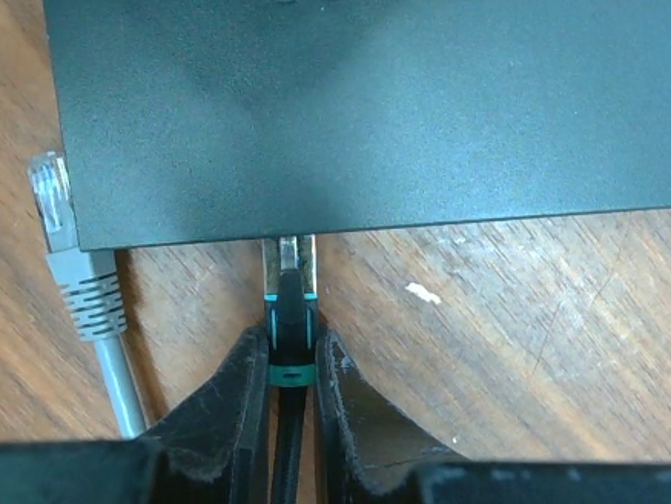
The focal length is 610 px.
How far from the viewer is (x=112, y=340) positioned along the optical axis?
143 millimetres

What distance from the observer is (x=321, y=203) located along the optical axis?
120mm

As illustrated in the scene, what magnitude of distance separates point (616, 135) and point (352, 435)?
7.8cm

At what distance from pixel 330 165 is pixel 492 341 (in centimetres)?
6.6

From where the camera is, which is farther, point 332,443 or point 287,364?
point 287,364

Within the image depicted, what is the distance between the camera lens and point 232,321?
0.15 m

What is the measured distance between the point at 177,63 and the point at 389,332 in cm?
8.0

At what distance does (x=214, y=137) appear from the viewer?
117mm

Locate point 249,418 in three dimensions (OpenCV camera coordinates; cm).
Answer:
(-1.3, 2.6, 9.1)

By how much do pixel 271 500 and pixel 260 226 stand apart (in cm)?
6.8

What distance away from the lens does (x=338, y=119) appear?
0.12 meters

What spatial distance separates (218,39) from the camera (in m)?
0.11

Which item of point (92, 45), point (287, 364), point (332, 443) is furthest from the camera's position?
point (287, 364)

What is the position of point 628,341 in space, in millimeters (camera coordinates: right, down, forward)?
(73, 23, 154)

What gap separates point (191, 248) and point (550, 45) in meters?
0.09

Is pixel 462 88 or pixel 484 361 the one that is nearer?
pixel 462 88

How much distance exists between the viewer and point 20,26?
13.6 cm

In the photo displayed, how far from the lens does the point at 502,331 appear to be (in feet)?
0.50

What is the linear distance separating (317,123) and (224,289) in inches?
2.05

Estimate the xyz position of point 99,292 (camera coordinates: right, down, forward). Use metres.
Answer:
(-0.055, 0.010, 0.138)

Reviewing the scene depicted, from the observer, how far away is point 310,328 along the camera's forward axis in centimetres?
13.6

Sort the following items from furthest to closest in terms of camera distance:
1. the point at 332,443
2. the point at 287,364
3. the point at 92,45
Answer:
1. the point at 287,364
2. the point at 92,45
3. the point at 332,443

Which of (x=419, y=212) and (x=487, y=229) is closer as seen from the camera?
(x=419, y=212)
